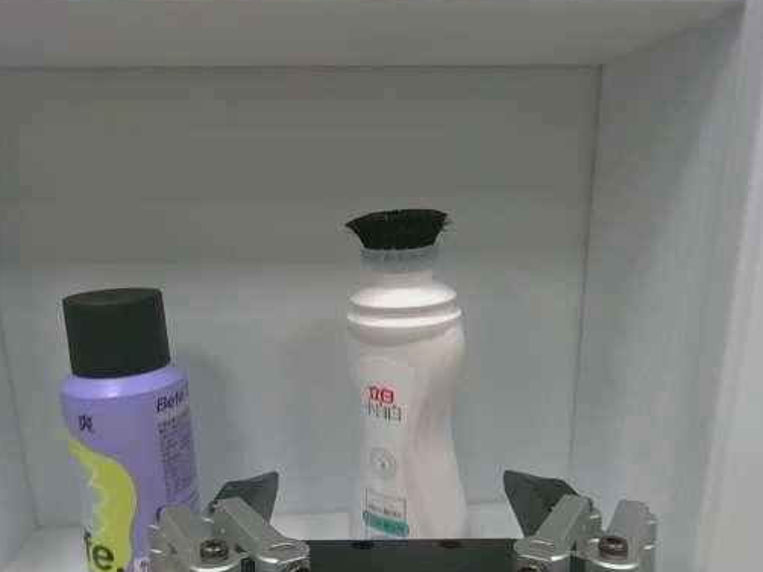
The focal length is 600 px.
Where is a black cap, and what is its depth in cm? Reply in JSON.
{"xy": [114, 326], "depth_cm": 20.1}
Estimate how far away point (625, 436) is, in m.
0.25
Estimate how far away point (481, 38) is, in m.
0.20
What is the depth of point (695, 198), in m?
0.19
